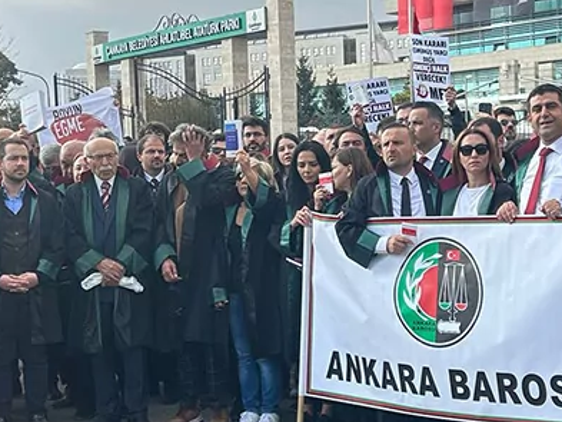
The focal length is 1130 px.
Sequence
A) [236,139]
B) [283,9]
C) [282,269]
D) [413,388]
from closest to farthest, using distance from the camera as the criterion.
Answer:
[413,388] → [282,269] → [236,139] → [283,9]

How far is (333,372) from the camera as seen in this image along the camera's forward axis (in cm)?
726

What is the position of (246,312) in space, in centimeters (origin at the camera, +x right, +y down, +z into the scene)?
(-24, 73, 815)

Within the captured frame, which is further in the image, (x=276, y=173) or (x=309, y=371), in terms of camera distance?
(x=276, y=173)

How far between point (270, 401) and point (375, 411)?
3.32 feet

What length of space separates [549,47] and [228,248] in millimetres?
68257

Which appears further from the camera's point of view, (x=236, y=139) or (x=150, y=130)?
(x=236, y=139)

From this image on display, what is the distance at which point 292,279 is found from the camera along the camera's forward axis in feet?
26.6

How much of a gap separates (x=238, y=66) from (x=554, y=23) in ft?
151

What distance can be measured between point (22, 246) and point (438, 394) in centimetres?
341

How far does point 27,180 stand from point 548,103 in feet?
12.9

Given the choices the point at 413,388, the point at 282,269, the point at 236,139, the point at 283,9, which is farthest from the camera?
the point at 283,9

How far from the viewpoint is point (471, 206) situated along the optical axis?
22.2ft

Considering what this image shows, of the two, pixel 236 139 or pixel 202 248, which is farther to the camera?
pixel 236 139

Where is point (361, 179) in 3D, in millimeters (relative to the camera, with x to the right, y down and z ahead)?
(527, -206, 7440)

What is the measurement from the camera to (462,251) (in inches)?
256

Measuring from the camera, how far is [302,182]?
26.4ft

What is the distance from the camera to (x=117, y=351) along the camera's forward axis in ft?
28.1

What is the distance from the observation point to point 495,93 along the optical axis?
235 feet

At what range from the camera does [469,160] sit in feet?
22.1

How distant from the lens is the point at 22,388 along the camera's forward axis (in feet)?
32.6

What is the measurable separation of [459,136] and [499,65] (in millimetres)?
71268

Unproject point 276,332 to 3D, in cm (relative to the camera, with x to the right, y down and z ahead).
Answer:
(-3, 86, 800)
